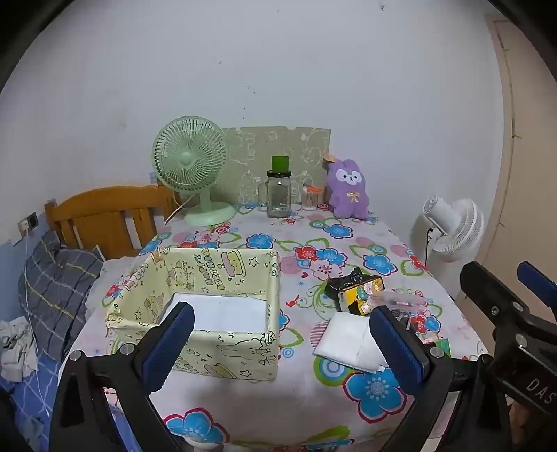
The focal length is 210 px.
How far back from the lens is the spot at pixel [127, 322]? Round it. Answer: around 7 inches
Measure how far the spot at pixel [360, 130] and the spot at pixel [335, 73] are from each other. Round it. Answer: around 9 inches
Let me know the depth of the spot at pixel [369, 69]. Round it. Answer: around 21 inches
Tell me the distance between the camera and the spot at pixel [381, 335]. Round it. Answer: around 3 inches
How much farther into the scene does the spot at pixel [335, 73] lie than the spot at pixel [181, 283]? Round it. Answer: around 9 inches
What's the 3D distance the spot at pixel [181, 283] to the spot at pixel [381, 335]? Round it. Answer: around 12 inches
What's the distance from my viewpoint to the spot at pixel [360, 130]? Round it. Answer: around 26 inches
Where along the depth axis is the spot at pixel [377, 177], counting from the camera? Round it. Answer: around 29 inches
